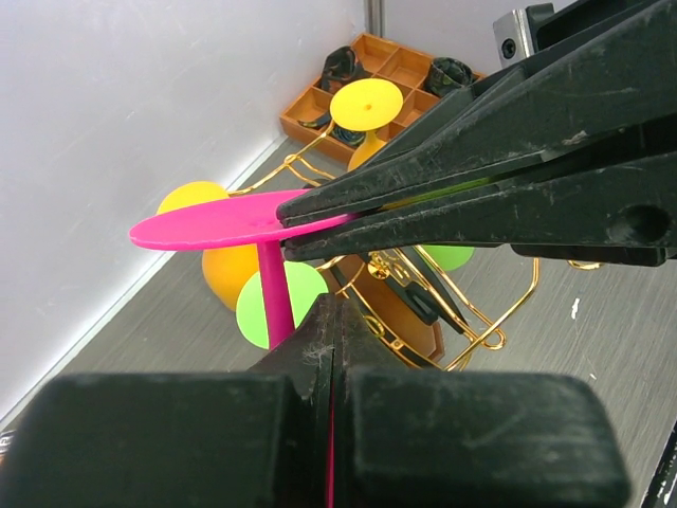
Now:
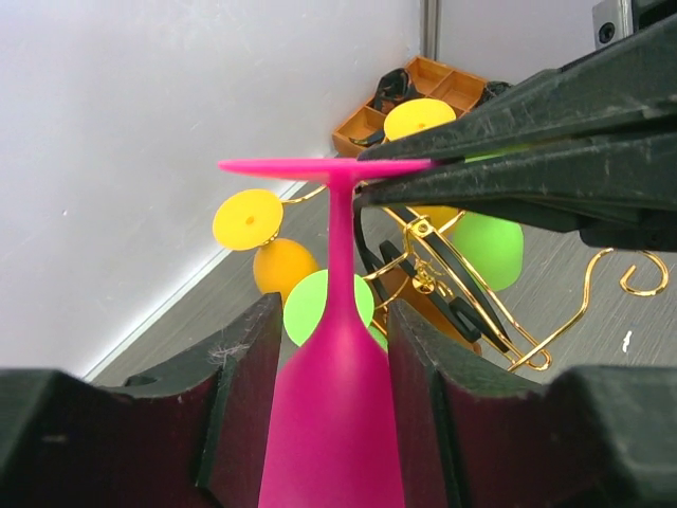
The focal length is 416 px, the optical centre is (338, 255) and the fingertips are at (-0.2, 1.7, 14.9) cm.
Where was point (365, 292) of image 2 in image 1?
[317, 283]
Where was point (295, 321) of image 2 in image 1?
[247, 320]
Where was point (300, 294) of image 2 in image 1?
[251, 292]
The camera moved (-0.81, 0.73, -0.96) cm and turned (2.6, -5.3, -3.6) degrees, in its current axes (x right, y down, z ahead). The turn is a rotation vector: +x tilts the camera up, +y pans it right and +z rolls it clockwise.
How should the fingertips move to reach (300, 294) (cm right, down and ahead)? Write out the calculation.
Match in image 1: (251, 292)
Lens distortion: small, but there's too little parallax to triangulate reliably
Depth by eye ≈ 34.7 cm
Right of the camera = (x − centre x) × depth / focal length = (300 − 338) × 34.7 / 416 = -3.2 cm
Down from the camera = (y − centre y) × depth / focal length = (294 − 255) × 34.7 / 416 = 3.3 cm
From the fingertips = (right, down, depth) − fingertips = (-3.2, 3.3, 34.7) − (-0.2, 1.7, 14.9) = (-3.0, 1.6, 19.8) cm
Would closing now pinch that exact spot? no
